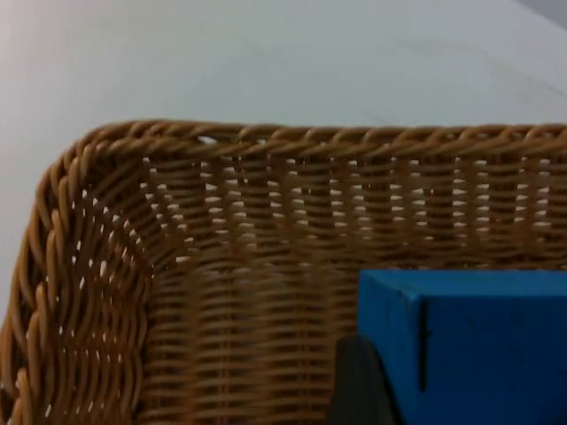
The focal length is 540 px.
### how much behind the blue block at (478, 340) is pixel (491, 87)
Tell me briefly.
My estimate is 22.8 cm.

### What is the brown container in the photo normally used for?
Holding or carrying things

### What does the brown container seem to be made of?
Woven wicker or a rattan-like material

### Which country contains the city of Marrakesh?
Marrakesh is in Morocco.

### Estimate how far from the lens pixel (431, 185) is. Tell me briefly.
Its depth is about 20.4 cm.

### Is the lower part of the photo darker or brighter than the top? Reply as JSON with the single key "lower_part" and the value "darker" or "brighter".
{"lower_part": "darker"}

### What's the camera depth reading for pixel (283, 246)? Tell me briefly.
21.9 cm from the camera.

